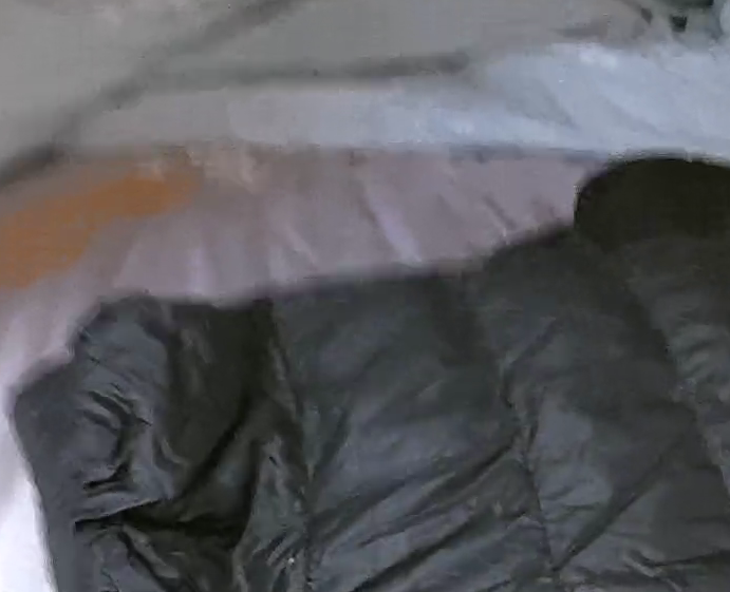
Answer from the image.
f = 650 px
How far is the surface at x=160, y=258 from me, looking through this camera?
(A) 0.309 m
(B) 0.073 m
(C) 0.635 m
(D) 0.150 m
A
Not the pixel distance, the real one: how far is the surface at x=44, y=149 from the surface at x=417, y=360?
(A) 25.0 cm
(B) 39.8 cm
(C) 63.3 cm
B
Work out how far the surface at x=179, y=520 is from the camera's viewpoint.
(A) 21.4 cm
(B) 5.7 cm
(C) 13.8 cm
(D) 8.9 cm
C
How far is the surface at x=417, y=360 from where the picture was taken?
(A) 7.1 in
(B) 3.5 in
A
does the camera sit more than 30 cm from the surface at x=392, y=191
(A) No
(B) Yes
B
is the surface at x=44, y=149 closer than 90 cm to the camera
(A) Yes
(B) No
A
